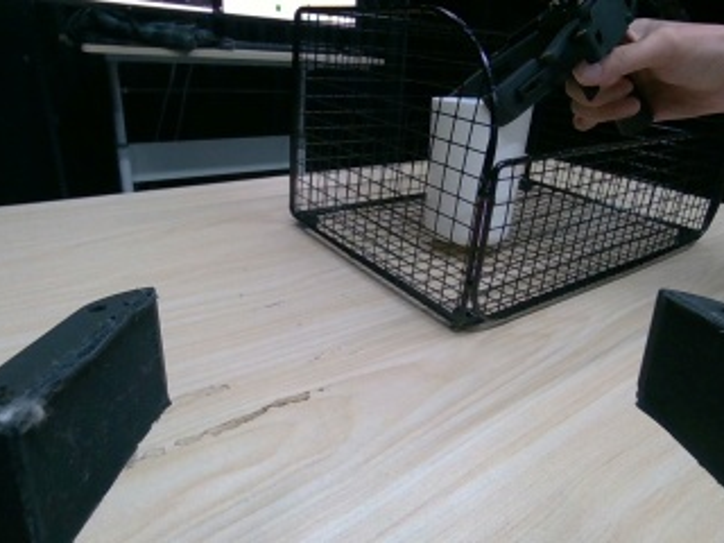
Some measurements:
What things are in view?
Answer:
Wire basket, white cylinder, hand holding a black tool, wooden table, gripper jaws, background desk.
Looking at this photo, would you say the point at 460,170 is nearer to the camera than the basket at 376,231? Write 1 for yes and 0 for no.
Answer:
1
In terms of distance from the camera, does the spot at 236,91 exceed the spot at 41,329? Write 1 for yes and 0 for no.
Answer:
1
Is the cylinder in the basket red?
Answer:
No, the cylinder in the basket is white.
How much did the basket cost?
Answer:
Can't tell from the photo.
